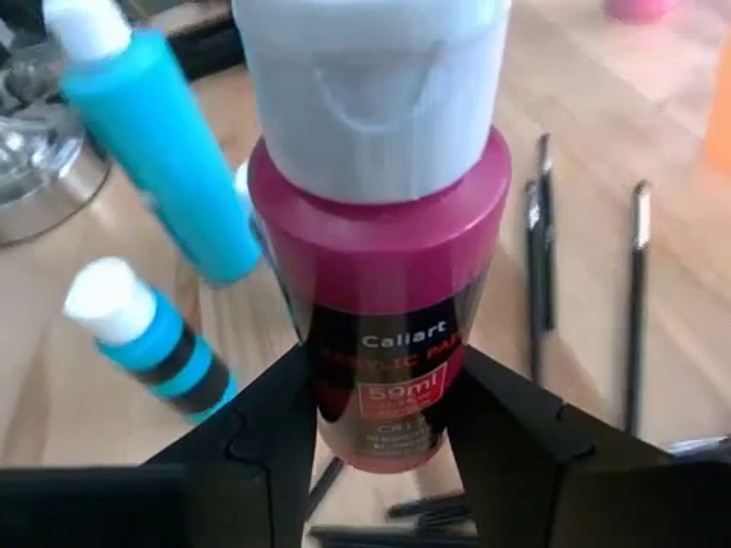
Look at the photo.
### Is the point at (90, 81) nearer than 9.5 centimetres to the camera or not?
No.

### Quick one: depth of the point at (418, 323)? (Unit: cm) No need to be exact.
It's roughly 6 centimetres from the lens.

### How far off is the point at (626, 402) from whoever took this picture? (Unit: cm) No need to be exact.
That's 21 centimetres.

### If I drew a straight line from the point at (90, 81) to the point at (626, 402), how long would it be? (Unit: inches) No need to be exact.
Just about 10 inches.

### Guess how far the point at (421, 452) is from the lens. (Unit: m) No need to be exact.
Estimated at 0.10 metres.

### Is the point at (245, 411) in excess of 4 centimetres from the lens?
Yes.

